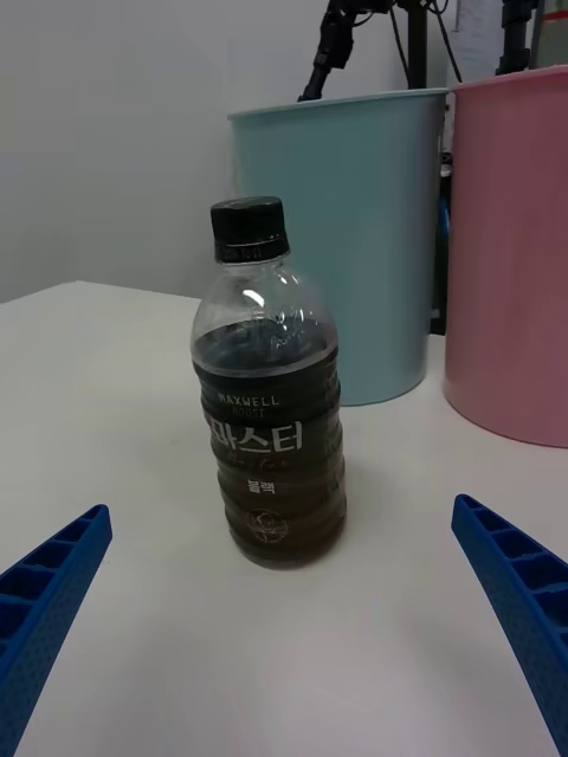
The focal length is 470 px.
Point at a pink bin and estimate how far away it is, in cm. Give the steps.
Location: (512, 254)
Edge pixels: (505, 75), (505, 437)
Apparent size = 437 - 75 = 362 px
Physical size ≈ 22.2 cm
Depth = focal length × physical size / apparent size = 470 × 22.2 / 362 = 28.8 cm
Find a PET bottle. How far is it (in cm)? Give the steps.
Location: (270, 396)
Edge pixels: (200, 385), (339, 378)
Apparent size = √((339 - 200)² + (385 - 378)²) = 139 px
Physical size ≈ 6.3 cm
Depth = focal length × physical size / apparent size = 470 × 6.3 / 139 = 21.3 cm
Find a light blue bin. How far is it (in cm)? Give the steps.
Location: (343, 238)
Edge pixels: (338, 100), (356, 405)
Apparent size = √((356 - 338)² + (405 - 100)²) = 306 px
Physical size ≈ 21.8 cm
Depth = focal length × physical size / apparent size = 470 × 21.8 / 306 = 33.5 cm
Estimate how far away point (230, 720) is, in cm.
18.7
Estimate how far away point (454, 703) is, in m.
0.18
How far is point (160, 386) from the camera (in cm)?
45.3
